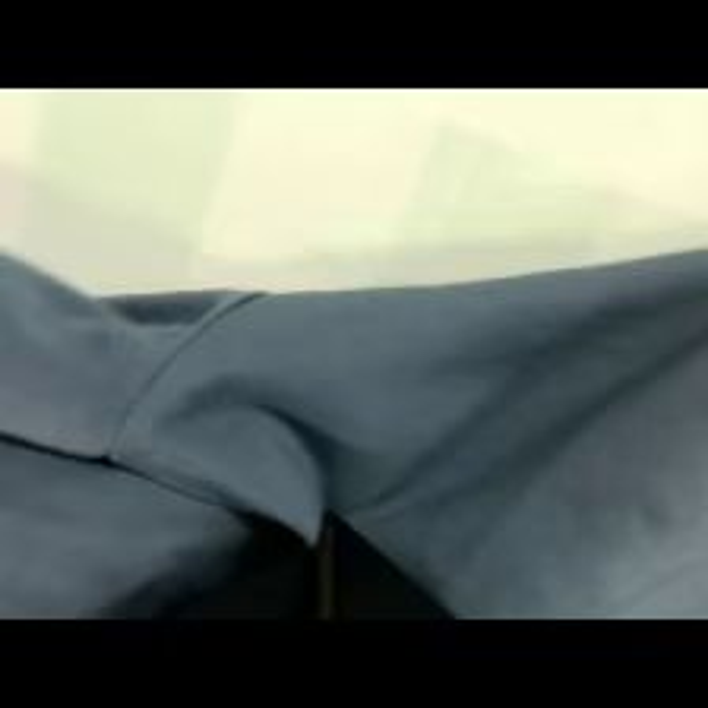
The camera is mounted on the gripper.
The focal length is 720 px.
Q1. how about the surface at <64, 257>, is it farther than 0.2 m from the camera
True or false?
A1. False

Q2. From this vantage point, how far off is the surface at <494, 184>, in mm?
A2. 151 mm

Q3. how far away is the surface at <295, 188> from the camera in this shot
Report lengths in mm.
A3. 156 mm

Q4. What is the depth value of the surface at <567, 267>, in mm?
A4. 157 mm

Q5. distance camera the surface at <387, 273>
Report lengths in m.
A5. 0.161 m

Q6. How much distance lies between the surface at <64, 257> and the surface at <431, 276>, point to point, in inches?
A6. 3.3 in

